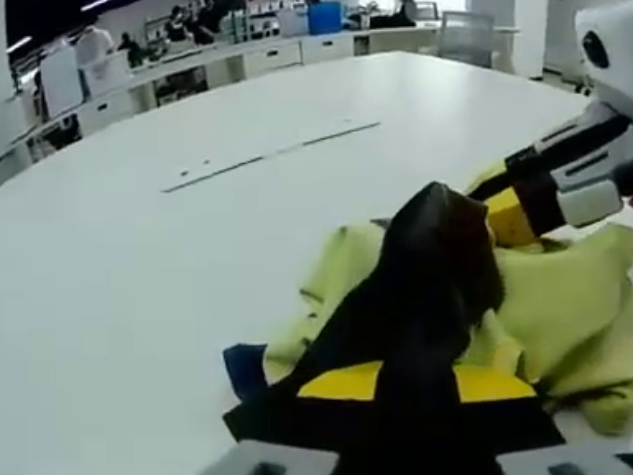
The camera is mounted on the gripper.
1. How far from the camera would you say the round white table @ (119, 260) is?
0.282 meters.
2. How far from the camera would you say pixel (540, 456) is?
0.052 meters.
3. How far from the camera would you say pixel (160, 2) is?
4.939 meters.
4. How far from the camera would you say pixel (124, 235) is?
0.315 meters.
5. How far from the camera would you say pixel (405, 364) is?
0.103 meters.
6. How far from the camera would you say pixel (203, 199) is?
0.341 meters.
